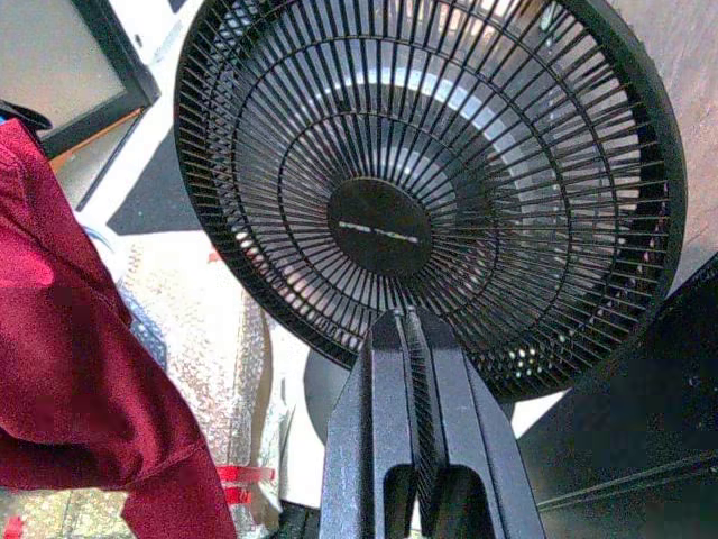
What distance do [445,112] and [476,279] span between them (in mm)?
116

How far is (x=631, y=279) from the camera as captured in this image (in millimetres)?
243

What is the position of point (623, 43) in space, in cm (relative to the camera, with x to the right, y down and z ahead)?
(10.4, -8.8, 17.9)

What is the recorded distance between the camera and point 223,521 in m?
0.460

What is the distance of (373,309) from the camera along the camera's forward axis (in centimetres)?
37.5

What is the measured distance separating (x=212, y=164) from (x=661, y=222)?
0.294m

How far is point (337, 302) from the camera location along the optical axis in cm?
38.8

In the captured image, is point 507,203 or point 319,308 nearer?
point 507,203

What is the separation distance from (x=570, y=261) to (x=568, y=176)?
0.055m

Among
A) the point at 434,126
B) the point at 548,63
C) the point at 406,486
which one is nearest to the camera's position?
the point at 406,486

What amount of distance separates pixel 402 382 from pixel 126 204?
1.005 metres

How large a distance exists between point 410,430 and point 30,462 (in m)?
0.326

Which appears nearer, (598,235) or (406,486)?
(406,486)

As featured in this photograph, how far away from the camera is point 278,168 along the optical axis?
0.329m

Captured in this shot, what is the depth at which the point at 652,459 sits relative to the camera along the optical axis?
25.8 cm

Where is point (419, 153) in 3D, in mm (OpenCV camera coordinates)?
(35, -66, 267)

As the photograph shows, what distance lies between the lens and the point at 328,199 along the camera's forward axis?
0.327 m

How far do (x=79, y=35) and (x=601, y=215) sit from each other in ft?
3.653

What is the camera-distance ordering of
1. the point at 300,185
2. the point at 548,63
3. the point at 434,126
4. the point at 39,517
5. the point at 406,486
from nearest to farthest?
1. the point at 406,486
2. the point at 548,63
3. the point at 434,126
4. the point at 300,185
5. the point at 39,517

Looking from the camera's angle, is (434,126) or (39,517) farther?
(39,517)

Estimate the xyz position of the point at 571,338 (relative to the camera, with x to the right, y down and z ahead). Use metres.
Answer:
(0.135, 0.046, 0.288)

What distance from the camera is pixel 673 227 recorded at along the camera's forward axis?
20.9 centimetres

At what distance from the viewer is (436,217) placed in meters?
0.289
